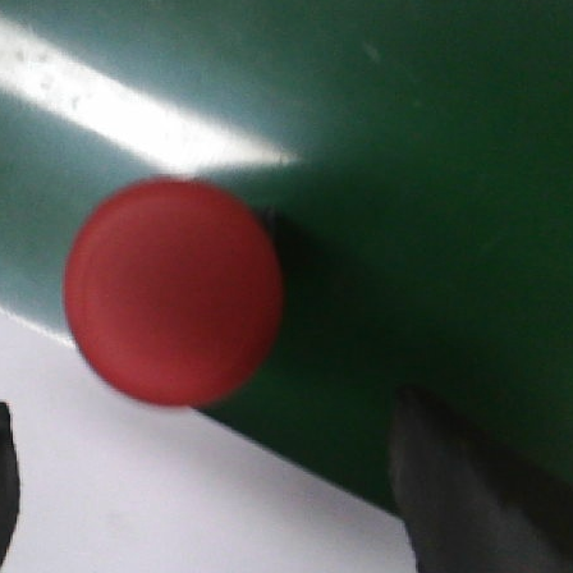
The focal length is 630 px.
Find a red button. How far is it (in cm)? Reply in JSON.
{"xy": [173, 287], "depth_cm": 9.5}
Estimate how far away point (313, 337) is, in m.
0.18
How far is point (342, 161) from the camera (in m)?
0.17
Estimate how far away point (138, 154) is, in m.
0.18
